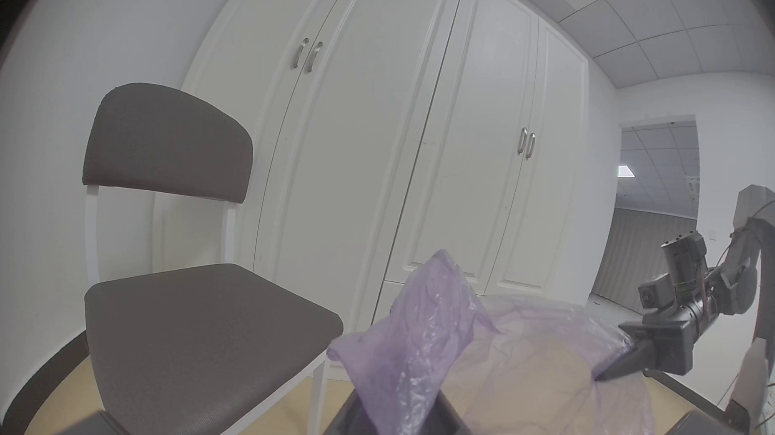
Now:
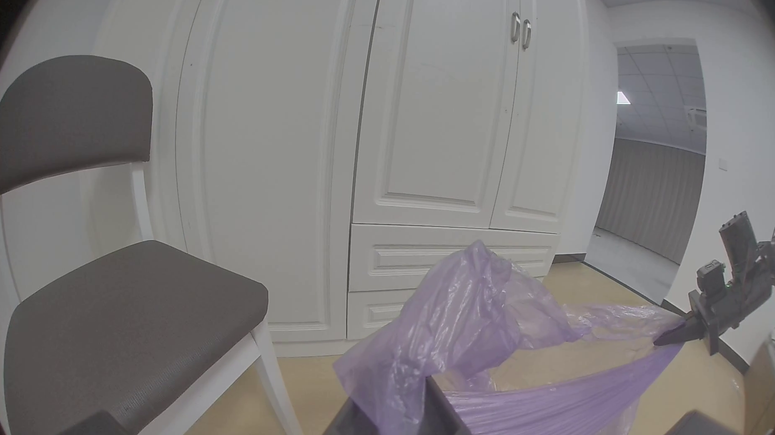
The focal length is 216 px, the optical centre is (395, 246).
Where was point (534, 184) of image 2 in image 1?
[523, 263]
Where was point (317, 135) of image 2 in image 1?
[371, 216]
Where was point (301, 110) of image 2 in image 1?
[363, 197]
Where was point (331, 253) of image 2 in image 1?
[365, 299]
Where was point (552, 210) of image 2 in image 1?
[538, 283]
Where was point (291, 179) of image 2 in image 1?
[348, 243]
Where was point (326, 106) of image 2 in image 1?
[381, 197]
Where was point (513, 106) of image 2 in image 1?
[512, 204]
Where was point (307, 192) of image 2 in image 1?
[357, 254]
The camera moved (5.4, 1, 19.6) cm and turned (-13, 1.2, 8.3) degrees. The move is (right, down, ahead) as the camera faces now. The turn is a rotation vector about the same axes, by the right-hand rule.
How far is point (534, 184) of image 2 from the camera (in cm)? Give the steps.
Same point in image 1: (523, 263)
Lens distortion: too large to triangulate
Depth ≈ 60.2 cm
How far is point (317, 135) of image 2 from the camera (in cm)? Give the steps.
Same point in image 1: (371, 216)
Lens distortion: too large to triangulate
Depth ≈ 39.2 cm
